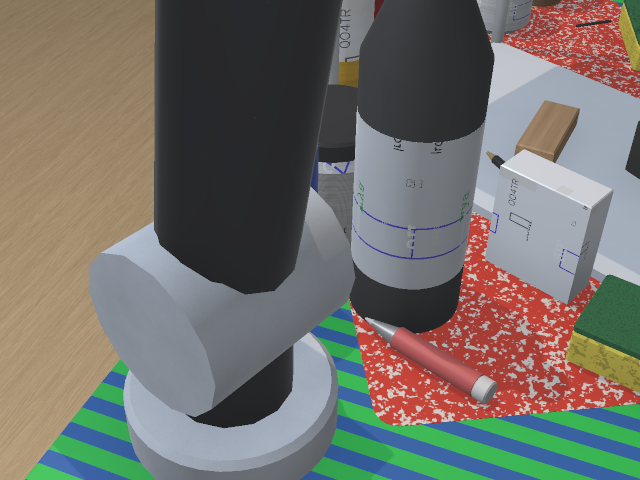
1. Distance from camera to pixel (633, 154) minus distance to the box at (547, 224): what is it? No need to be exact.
12 centimetres
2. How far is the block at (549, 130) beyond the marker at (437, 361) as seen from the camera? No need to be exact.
19 centimetres
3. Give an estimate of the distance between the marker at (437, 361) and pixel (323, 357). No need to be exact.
8 centimetres
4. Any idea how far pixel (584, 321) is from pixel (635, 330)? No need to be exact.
3 centimetres
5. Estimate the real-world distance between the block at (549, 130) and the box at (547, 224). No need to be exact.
17 centimetres
